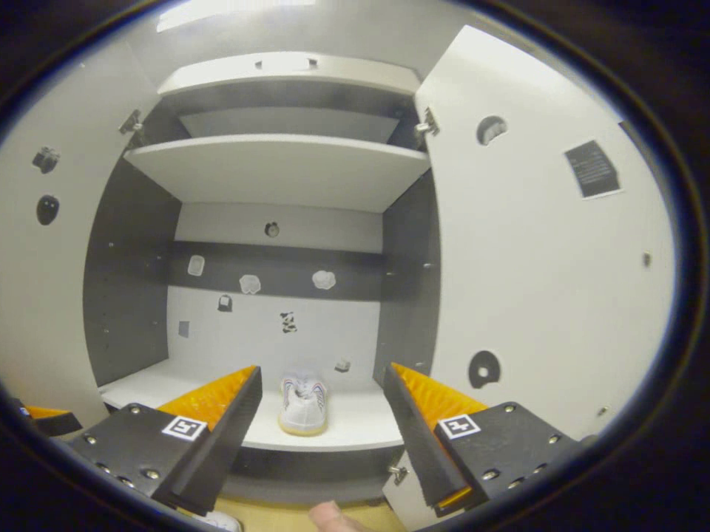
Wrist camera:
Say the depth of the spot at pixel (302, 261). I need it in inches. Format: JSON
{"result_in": 19.9}

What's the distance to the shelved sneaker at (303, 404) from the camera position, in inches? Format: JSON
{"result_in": 9.9}

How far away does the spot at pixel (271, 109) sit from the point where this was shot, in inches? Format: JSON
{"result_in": 13.9}

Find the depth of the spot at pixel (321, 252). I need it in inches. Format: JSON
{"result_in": 20.4}

